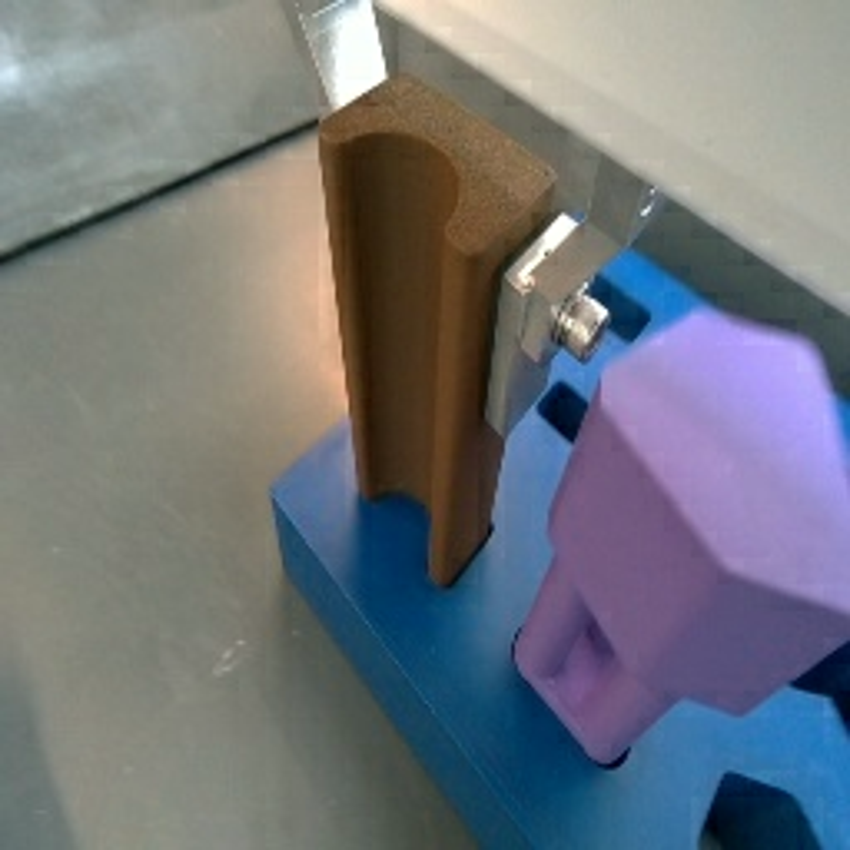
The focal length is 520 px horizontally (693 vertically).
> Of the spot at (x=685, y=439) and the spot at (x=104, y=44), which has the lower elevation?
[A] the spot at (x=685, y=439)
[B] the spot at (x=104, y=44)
B
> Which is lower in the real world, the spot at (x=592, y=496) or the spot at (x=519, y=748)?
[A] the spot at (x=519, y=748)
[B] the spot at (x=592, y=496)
A
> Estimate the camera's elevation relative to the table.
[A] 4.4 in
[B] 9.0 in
B
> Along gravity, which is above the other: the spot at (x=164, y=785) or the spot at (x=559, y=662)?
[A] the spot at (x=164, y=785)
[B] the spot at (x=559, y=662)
B
